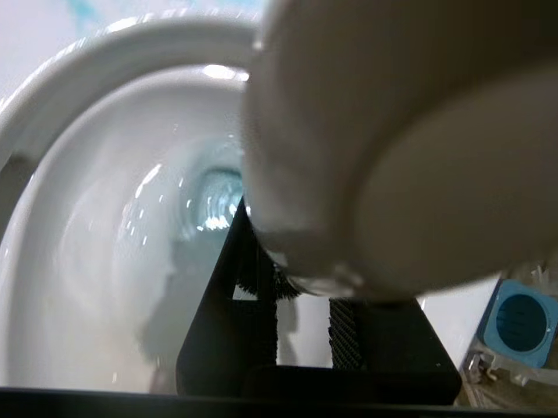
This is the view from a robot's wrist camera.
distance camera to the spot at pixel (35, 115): 22.9 cm
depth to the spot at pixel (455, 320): 25.6 cm
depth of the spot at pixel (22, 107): 21.5 cm
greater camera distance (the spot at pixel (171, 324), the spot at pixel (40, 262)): the spot at pixel (171, 324)
